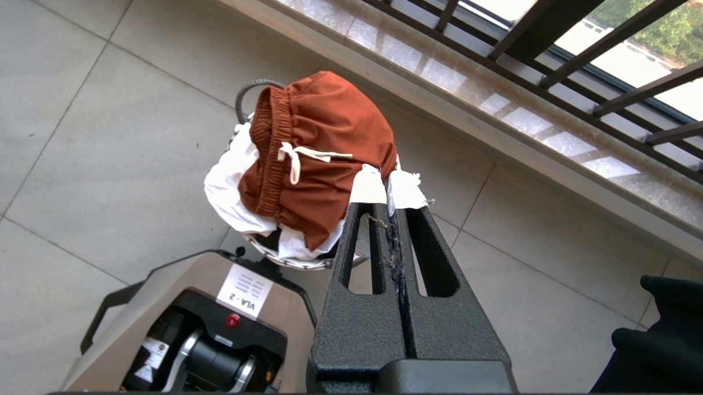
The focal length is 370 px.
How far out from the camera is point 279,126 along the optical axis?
65.7cm

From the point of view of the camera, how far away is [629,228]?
1137mm

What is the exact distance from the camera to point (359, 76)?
109.5 cm

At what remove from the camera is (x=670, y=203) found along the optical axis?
86.2 cm

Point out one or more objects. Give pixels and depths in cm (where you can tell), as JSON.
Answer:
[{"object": "rust-brown garment", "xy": [322, 136], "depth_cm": 65.8}, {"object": "laundry basket", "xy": [245, 93]}]

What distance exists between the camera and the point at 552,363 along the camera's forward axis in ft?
3.662

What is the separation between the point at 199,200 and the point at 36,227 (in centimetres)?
49.8

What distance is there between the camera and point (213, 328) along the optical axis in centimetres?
86.6

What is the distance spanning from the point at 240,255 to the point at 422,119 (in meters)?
0.673

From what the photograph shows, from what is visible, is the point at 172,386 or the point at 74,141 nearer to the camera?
the point at 172,386

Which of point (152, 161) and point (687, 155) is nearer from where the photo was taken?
point (687, 155)

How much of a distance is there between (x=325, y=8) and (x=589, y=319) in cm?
116.4

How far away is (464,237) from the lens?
3.743 feet

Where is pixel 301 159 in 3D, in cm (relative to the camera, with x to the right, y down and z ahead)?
(-8.8, -6.8, 66.3)

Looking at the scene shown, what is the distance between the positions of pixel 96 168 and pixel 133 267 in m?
0.327

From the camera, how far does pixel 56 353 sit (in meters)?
1.102

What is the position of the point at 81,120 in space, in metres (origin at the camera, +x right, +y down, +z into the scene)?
(-0.842, -0.239, 1.154)
